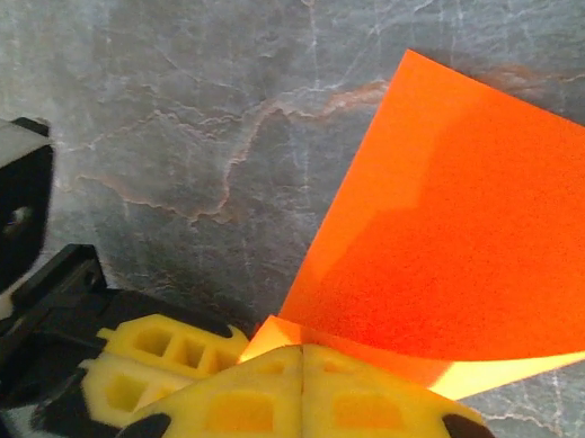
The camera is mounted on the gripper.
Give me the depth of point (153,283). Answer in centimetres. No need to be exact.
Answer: 19 centimetres
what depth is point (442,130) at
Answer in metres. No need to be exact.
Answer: 0.10 metres
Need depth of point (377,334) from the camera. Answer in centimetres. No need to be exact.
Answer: 13 centimetres
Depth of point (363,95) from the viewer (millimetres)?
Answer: 115 millimetres
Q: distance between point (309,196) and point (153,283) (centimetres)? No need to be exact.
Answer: 9 centimetres
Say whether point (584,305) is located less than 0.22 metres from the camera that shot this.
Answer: yes
